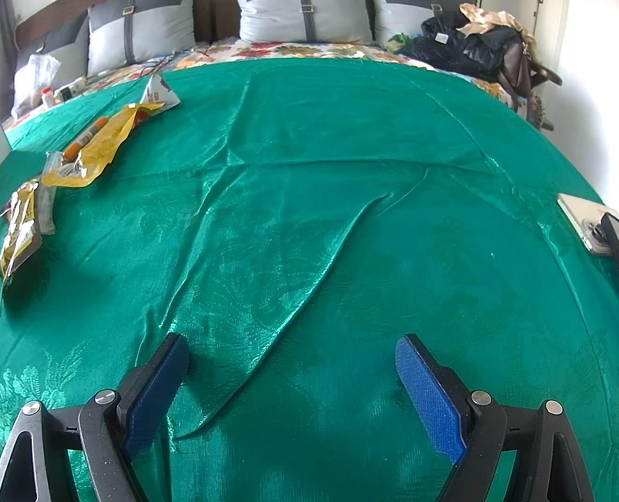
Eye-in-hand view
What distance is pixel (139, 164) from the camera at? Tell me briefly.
The distance from the camera to pixel (139, 164) is 8.0 in.
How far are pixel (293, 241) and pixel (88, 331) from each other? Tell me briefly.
The straight-line distance between pixel (293, 241) and pixel (88, 331) is 4.7 in.
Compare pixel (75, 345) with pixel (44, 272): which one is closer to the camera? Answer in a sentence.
Comparing how far pixel (75, 345) and pixel (44, 272) are from the camera, the nearer is pixel (75, 345).
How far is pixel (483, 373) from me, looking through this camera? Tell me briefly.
By my estimate, pixel (483, 373) is 4.2 in from the camera.
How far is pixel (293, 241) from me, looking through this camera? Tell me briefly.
The depth of pixel (293, 241) is 6.0 in.
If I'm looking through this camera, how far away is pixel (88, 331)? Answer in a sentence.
Seen from the camera, pixel (88, 331) lies at a depth of 4.3 in.
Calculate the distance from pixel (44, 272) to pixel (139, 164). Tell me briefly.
distance from pixel (44, 272) to pixel (139, 164) is roughly 4.7 in
